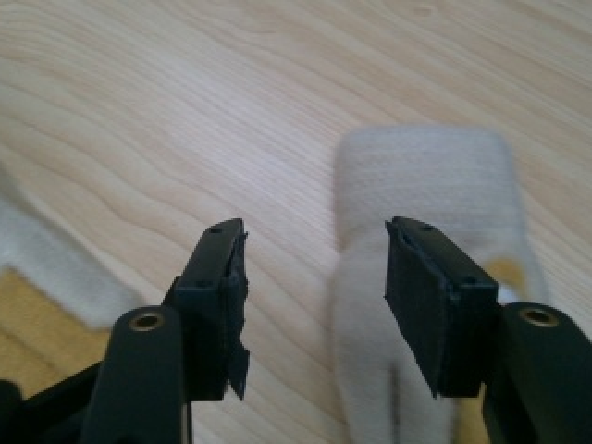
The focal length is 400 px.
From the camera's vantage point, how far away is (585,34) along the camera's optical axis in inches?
8.77

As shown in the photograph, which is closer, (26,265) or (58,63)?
(26,265)

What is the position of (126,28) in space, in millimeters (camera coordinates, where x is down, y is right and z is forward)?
(-107, -93, 218)

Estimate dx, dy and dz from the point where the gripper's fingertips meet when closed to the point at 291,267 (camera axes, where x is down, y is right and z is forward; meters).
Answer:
(0.012, -0.007, 0.053)

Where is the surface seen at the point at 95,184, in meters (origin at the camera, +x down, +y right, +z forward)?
(-0.017, -0.091, 0.179)

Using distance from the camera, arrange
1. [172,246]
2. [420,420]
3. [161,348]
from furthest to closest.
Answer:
[172,246] → [420,420] → [161,348]

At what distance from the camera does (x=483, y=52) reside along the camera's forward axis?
0.706 feet

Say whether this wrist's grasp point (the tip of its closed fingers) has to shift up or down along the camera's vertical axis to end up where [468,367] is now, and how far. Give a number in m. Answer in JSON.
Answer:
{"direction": "down", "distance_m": 0.020}

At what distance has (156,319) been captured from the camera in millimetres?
67

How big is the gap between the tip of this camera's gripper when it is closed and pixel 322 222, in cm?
6.3

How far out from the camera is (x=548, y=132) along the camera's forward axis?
0.646 feet

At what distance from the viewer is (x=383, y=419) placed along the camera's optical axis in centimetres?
14.4

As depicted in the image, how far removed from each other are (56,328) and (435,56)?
215 millimetres

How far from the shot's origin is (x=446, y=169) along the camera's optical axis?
186 mm

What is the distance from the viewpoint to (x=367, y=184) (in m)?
0.182

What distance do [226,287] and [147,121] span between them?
0.145 m

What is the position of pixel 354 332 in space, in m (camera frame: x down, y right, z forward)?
(0.042, 0.022, 0.156)

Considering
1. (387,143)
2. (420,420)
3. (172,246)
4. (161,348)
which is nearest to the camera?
(161,348)

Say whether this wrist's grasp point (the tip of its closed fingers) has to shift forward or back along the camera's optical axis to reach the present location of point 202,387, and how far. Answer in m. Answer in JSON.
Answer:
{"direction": "back", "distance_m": 0.039}

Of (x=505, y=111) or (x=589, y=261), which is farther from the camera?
(x=505, y=111)

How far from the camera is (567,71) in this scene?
0.695 feet

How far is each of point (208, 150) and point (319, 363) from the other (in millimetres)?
106

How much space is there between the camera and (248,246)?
0.169m

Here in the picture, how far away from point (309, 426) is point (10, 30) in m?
0.253

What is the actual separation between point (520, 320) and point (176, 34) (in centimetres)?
21.6

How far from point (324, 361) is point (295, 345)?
0.013 metres

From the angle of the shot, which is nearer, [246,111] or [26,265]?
[26,265]
